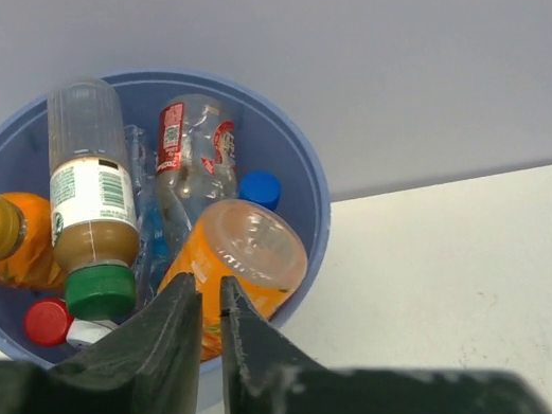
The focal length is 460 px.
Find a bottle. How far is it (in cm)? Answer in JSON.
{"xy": [92, 207], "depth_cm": 27.1}
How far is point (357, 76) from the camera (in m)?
0.45
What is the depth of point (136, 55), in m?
0.38
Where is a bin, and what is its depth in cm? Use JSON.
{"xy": [9, 162], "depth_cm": 33.4}
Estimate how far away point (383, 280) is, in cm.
57.0
